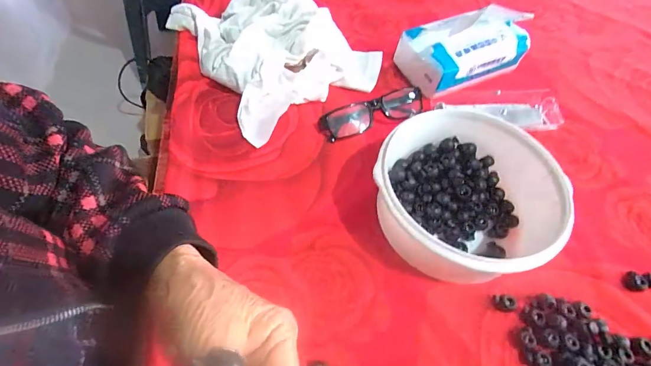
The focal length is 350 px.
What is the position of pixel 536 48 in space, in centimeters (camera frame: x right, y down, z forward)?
(33.5, -21.3, 55.6)

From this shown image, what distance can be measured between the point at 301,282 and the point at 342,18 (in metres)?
0.431

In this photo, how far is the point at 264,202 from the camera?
1.181ft

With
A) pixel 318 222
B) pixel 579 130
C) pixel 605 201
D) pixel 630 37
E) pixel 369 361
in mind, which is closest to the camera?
pixel 369 361

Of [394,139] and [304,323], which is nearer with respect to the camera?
[304,323]

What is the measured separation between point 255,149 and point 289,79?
107mm

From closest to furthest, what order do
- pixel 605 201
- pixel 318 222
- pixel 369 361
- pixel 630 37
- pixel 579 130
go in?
pixel 369 361 → pixel 318 222 → pixel 605 201 → pixel 579 130 → pixel 630 37

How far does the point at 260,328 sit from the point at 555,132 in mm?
434

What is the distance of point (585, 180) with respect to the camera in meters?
0.408

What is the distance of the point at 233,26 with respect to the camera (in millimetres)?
475

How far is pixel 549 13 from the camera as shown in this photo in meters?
0.631

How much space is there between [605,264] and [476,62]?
0.881 ft

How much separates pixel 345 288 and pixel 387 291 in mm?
39

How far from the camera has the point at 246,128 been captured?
0.402 meters

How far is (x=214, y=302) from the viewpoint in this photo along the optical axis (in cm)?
19.8

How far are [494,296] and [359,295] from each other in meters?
0.123

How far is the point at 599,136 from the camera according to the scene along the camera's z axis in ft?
1.471

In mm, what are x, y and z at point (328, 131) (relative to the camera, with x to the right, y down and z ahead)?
(3, -61, 415)

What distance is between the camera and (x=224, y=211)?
34.7 centimetres

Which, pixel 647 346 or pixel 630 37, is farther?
pixel 630 37

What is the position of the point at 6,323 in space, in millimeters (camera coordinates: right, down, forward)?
(-150, 66, 165)

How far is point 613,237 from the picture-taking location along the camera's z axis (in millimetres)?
367
